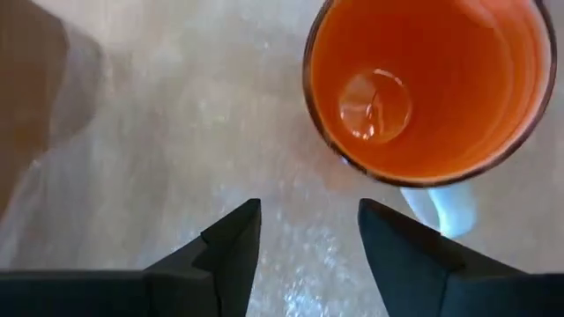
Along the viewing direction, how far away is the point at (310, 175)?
215 millimeters
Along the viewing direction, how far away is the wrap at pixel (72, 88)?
236 millimeters
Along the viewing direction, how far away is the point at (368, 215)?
95 millimeters
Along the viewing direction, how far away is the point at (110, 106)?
239 millimeters
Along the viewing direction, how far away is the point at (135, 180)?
232 millimeters
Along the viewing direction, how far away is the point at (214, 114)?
228 millimeters
